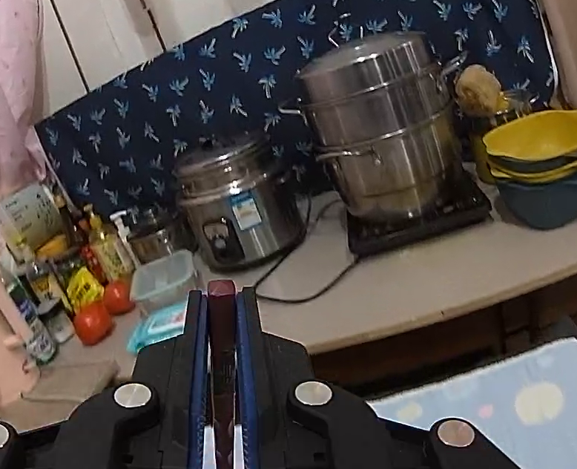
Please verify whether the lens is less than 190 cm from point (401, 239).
Yes.
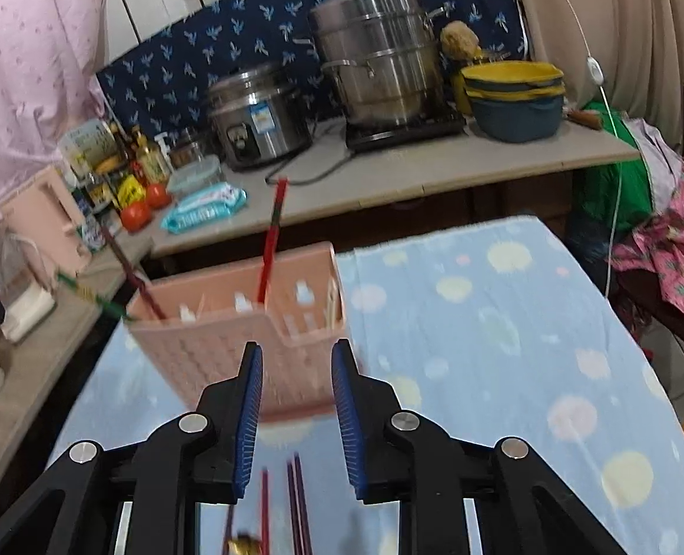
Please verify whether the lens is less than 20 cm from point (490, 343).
No.
